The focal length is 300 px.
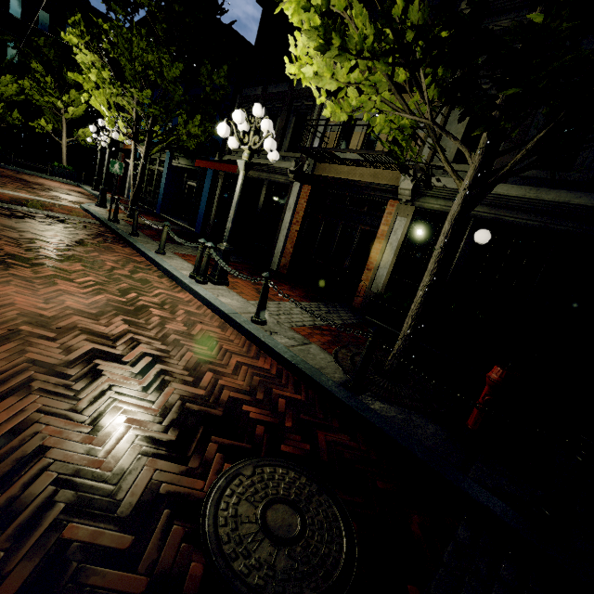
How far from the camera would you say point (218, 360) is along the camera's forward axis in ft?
12.2

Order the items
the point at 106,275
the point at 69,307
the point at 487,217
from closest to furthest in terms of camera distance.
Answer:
the point at 69,307 → the point at 106,275 → the point at 487,217

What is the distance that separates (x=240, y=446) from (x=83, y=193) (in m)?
20.7

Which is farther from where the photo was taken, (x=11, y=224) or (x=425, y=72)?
(x=11, y=224)

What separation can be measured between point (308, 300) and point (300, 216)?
3.71m

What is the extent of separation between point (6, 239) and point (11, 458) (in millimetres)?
5817

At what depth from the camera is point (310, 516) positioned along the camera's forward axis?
6.73 feet

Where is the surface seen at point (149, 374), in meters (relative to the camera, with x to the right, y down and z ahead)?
(-1.51, 0.79, 3.04)

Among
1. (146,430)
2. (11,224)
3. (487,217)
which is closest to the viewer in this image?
(146,430)

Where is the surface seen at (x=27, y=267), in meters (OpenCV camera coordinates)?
(-4.30, -0.47, 4.73)

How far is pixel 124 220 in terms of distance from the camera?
11.5m

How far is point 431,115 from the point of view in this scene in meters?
3.63

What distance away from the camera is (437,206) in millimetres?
7031

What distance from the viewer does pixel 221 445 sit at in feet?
8.01

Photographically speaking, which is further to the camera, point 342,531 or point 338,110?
point 338,110

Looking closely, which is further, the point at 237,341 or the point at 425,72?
the point at 425,72

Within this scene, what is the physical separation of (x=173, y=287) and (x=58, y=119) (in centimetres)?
2328

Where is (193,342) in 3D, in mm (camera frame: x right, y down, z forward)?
(-1382, 614, 3967)

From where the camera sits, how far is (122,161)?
2348 cm

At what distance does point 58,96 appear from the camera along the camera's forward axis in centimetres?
1827

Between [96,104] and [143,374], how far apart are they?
1124 centimetres

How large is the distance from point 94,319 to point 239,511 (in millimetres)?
3087

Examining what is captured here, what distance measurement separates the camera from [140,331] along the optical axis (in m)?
3.83
